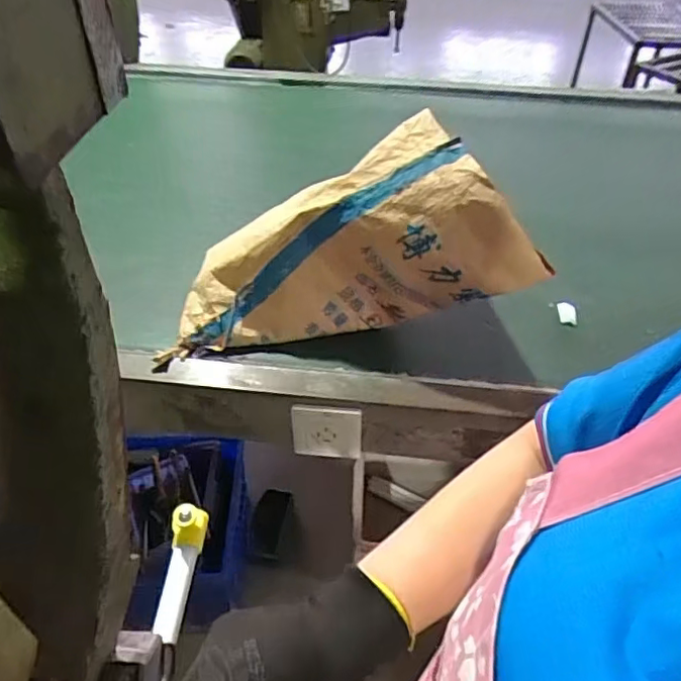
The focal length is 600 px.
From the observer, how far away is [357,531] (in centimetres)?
138.3

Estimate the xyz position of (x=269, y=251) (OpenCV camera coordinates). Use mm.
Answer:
(-96, -121, 809)

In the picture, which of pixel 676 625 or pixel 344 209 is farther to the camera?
pixel 344 209

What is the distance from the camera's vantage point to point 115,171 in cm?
121.2

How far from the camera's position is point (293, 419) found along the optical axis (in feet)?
2.532

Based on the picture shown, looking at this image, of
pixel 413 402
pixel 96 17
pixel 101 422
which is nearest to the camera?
pixel 96 17

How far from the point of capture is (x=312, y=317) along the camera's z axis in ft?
2.722

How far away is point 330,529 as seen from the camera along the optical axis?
5.853 ft

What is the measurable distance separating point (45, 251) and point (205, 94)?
1531mm

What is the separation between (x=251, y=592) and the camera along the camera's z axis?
1.523 metres

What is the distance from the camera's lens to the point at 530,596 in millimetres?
219

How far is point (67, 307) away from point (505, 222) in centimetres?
61.5

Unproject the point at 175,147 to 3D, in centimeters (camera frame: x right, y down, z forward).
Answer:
(-35.4, -41.5, 128.4)

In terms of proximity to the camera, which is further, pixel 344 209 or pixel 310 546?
pixel 310 546

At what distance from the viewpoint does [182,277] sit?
976 mm

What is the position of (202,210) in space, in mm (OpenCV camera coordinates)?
(-270, -254, 1173)

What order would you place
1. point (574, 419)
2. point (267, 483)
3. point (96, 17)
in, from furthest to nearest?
point (267, 483) > point (574, 419) > point (96, 17)

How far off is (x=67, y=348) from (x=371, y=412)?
0.612m

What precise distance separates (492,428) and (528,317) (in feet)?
0.741

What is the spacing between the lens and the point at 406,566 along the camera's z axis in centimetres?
37.3

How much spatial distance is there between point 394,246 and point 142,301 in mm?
405

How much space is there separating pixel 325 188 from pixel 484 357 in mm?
341

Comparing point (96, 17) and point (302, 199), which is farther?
point (302, 199)
